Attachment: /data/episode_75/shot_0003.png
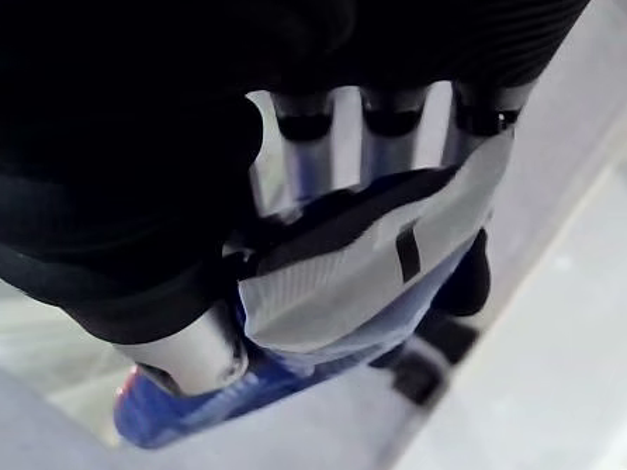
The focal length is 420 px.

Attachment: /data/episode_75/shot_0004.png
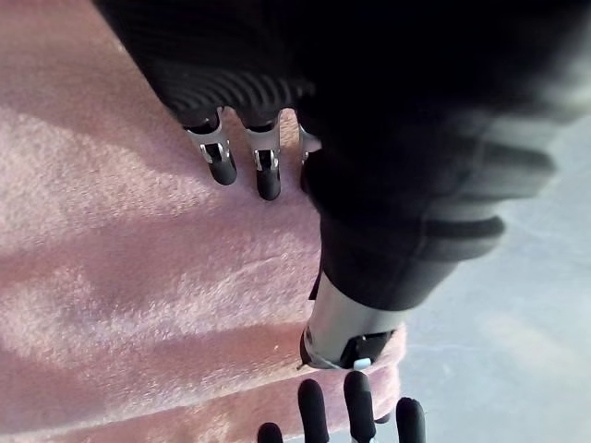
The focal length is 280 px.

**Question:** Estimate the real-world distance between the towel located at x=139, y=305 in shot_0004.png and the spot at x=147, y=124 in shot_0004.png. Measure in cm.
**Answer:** 10.8

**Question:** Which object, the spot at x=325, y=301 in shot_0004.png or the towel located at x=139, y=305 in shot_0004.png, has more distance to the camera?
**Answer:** towel located at x=139, y=305 in shot_0004.png

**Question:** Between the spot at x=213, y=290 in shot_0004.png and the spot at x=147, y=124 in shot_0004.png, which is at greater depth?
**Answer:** spot at x=213, y=290 in shot_0004.png

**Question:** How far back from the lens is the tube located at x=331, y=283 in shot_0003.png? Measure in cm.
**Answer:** 8.5

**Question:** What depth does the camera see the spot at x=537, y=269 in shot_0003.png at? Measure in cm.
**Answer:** 41.6

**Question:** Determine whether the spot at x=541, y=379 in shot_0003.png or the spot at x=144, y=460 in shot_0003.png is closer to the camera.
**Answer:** spot at x=541, y=379 in shot_0003.png

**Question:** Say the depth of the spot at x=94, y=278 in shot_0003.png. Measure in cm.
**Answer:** 7.0

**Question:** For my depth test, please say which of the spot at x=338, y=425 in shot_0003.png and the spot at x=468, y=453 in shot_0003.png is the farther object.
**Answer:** spot at x=338, y=425 in shot_0003.png

